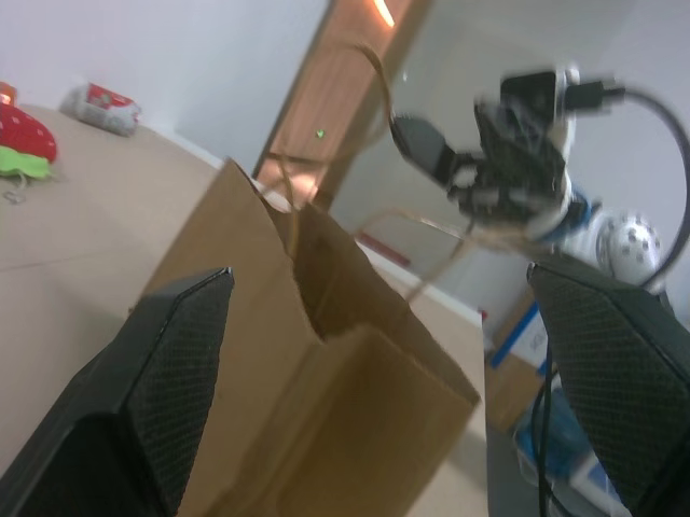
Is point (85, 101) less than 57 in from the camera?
yes

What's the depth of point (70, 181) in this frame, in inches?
19.1 in

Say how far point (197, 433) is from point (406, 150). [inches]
9.8 in

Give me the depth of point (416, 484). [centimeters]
15.2 cm

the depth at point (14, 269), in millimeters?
303 mm

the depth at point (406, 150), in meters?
0.293 m

